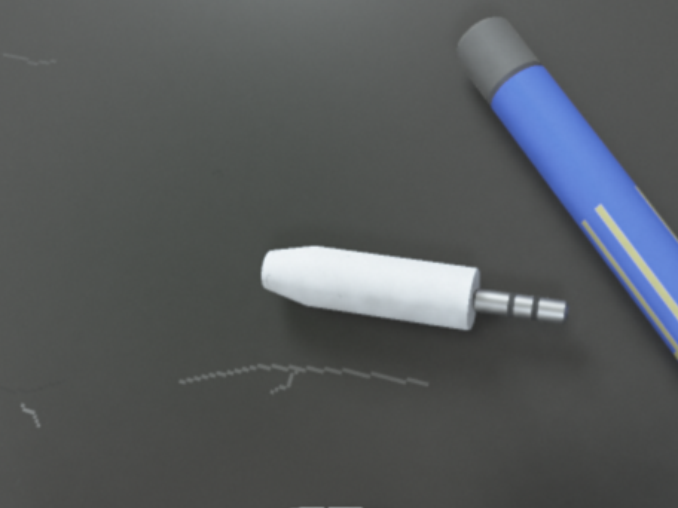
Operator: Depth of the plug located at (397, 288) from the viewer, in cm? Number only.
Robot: 13.7
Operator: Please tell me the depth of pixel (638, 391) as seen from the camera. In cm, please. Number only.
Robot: 13.3
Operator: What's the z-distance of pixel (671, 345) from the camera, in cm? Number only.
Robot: 12.7
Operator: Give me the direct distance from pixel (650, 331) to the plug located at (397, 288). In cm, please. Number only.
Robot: 3.8
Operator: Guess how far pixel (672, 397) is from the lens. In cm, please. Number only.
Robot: 13.2
